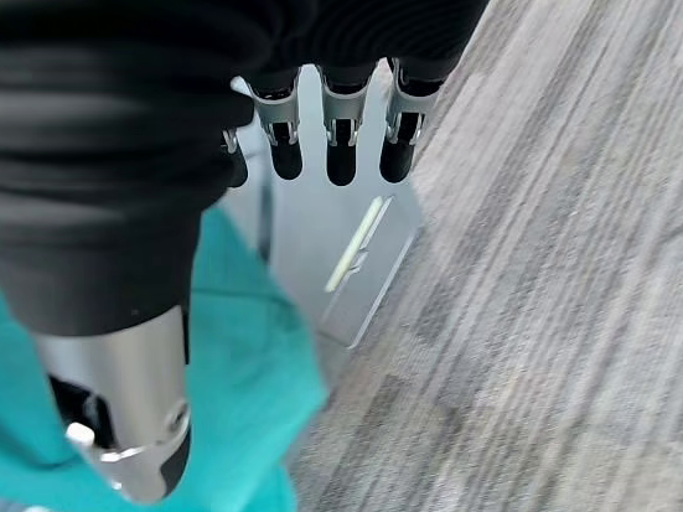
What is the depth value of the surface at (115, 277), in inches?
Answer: ~2.4 in
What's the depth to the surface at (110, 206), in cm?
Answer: ~5.5 cm
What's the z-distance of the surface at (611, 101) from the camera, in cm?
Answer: ~43.4 cm
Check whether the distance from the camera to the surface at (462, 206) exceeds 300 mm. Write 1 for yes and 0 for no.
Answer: 1
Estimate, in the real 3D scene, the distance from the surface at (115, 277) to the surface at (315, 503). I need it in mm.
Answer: ~403 mm
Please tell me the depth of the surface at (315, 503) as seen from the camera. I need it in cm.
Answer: ~38.2 cm
